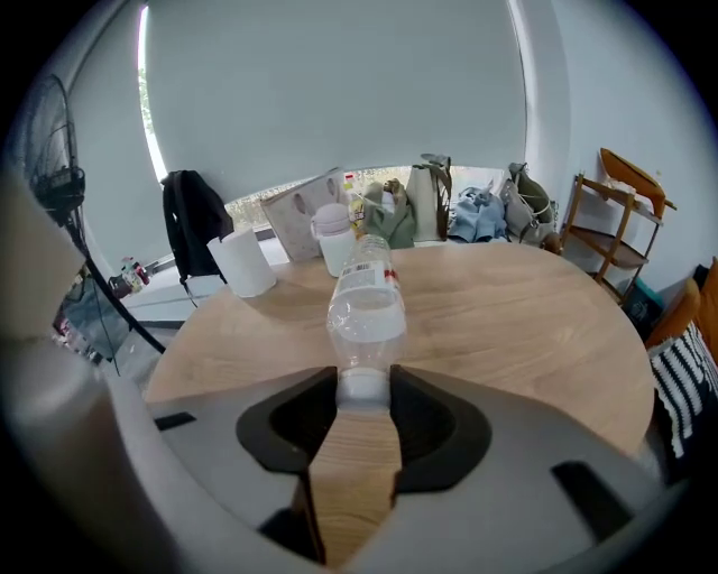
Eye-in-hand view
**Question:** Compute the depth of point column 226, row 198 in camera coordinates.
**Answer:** 58.9 cm

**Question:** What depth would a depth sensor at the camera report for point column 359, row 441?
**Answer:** 13.1 cm

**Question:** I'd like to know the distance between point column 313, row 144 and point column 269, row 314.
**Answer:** 60.4 cm

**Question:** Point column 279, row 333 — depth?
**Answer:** 24.3 cm

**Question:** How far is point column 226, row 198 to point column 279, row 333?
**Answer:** 75.8 cm

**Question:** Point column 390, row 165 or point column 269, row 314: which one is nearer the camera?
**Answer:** point column 269, row 314

